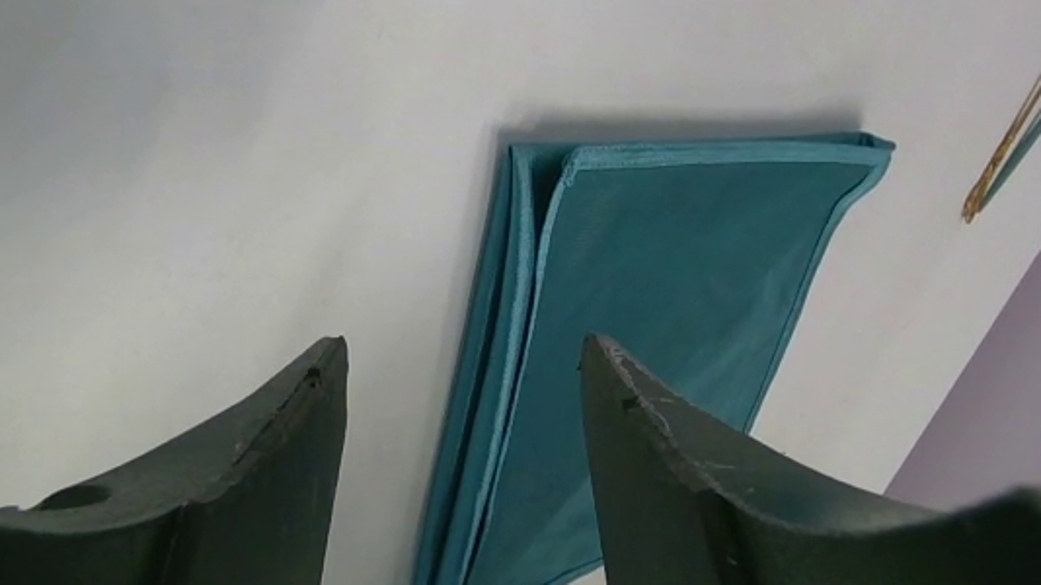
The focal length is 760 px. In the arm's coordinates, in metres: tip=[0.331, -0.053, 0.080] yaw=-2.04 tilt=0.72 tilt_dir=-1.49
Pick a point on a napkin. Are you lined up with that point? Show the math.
Napkin: at (679, 295)
Going straight down, the gripper lands at: (294, 215)
Gap right in the image ≈ 0.171 m
Gap up in the image ≈ -0.093 m
Image right, in the arm's axes = (cos(yaw), sin(yaw)) = (cos(-2.04), sin(-2.04)) = (-0.452, -0.892)
Image up, in the arm's axes = (-sin(yaw), cos(yaw)) = (0.892, -0.452)
Move = gap right × image right + gap up × image up = 0.171 × (-0.452, -0.892) + (-0.093) × (0.892, -0.452) = (-0.160, -0.110) m
Goal = tip + move = (0.331, -0.053) + (-0.160, -0.110) = (0.171, -0.163) m
Distance to move = √((-0.160)² + (-0.110)²) = 0.194 m
Lined up (within 0.02 m)? 0.194 ≥ 0.02, so no
